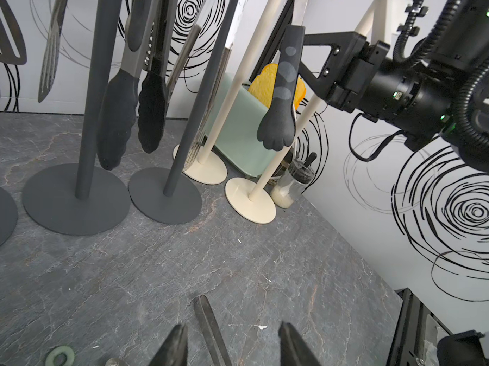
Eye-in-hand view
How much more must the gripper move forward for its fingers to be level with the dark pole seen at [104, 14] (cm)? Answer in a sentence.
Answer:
Measured along the approach axis, the fingertips are short of the dark pole seen at [104, 14] by 20.7 centimetres.
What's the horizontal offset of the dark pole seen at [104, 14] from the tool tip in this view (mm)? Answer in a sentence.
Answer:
To line the gripper up with the dark pole seen at [104, 14], it needs to move 119 millimetres to the left.
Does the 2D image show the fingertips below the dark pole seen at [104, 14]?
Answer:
Yes.
